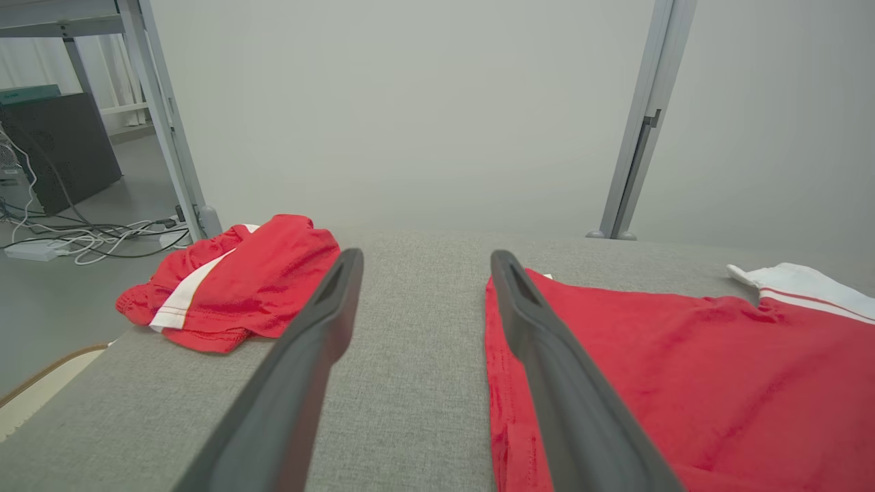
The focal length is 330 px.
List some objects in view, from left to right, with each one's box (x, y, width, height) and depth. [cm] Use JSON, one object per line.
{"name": "red folded garment", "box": [116, 215, 224, 138], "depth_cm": 29.8}
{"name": "red folded garment", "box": [485, 264, 390, 228], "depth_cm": 22.5}

